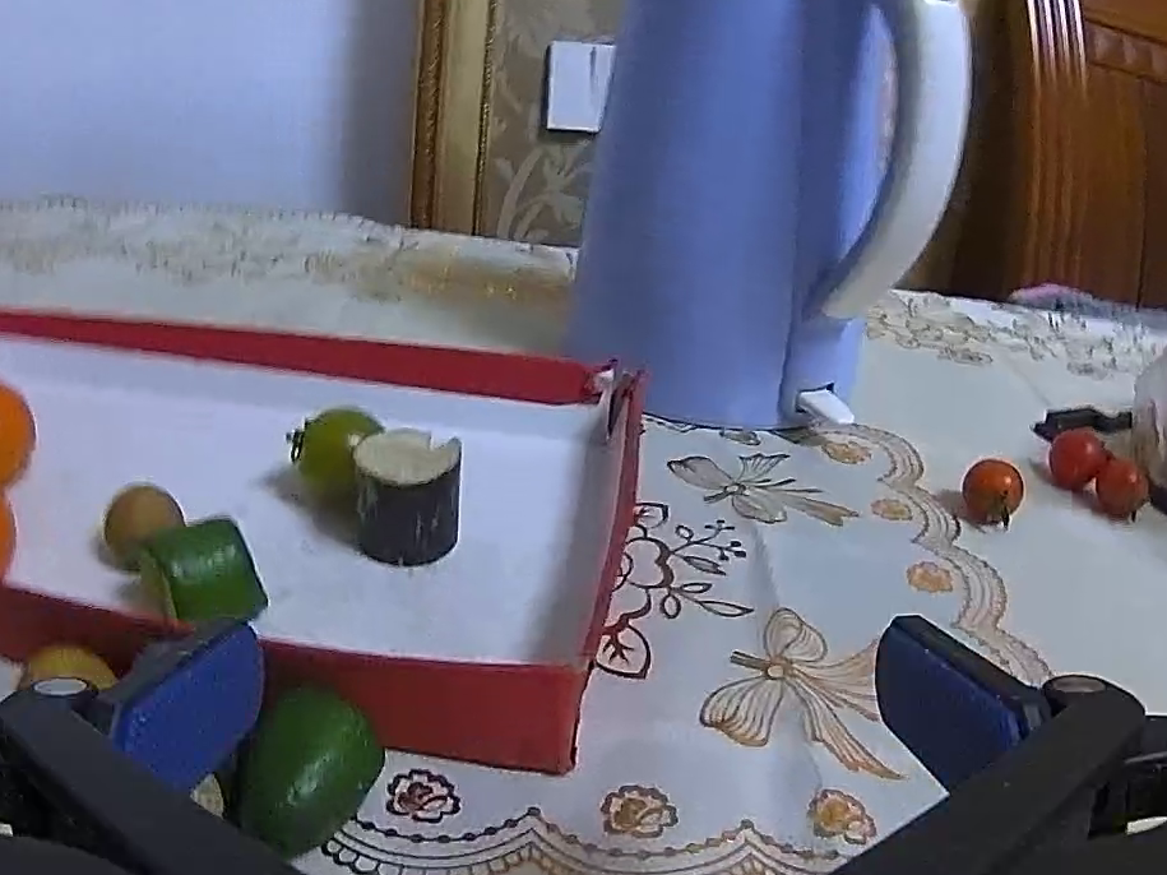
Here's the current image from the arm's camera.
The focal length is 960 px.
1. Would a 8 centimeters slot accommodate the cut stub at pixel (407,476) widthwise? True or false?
true
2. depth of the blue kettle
From the lens, the blue kettle is about 39.7 centimeters away.
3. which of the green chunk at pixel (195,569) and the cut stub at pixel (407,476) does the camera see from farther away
When the green chunk at pixel (195,569) and the cut stub at pixel (407,476) are compared by camera distance, the farther is the cut stub.
